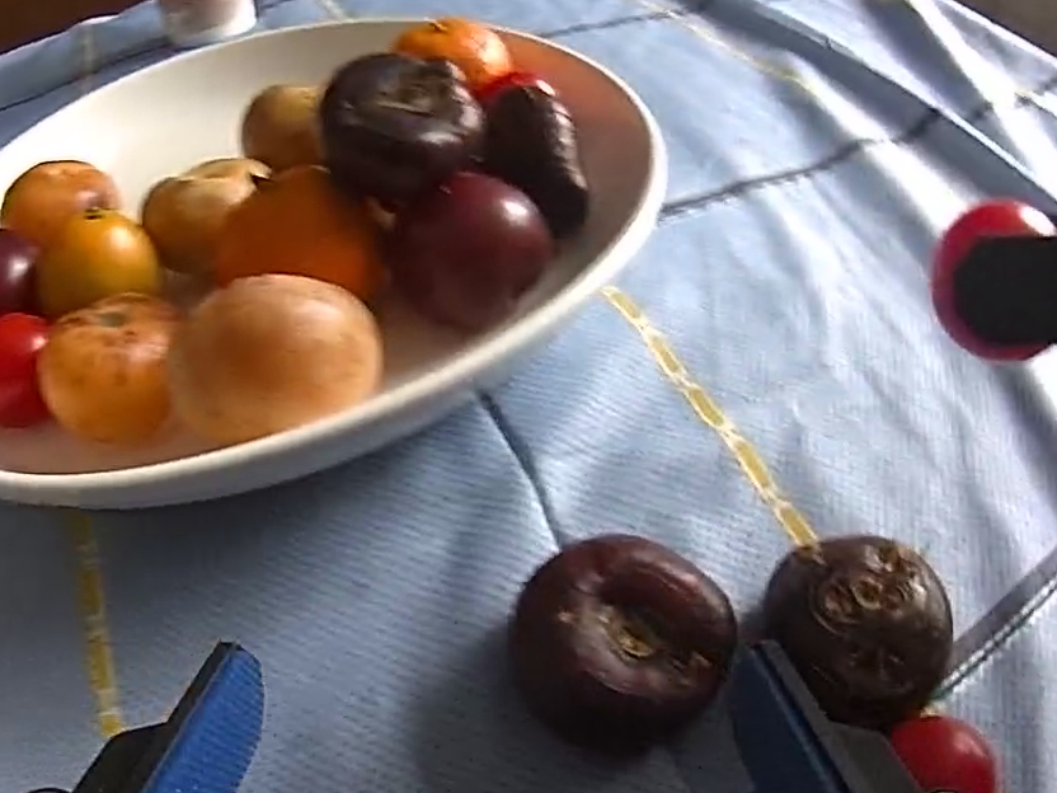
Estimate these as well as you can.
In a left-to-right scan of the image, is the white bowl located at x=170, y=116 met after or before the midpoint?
Before
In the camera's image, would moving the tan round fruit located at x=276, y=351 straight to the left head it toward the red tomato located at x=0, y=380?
Yes
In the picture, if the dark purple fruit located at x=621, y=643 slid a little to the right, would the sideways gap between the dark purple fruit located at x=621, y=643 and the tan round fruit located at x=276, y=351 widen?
Yes
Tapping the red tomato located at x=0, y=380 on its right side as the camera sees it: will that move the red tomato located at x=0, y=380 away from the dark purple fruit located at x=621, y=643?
Yes
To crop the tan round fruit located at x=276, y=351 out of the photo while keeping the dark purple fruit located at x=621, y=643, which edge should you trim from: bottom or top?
Top
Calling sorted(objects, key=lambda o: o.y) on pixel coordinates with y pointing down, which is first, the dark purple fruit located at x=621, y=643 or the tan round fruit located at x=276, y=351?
The tan round fruit
